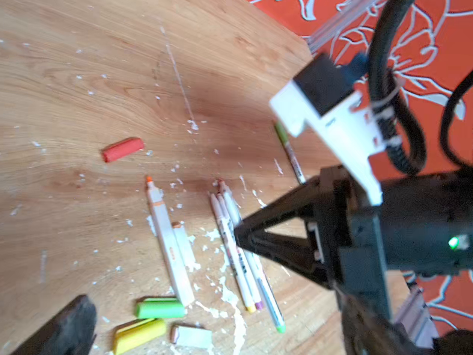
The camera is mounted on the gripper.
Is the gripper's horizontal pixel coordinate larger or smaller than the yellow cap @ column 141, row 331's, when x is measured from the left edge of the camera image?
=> Larger
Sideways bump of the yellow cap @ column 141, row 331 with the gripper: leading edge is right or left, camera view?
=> Left
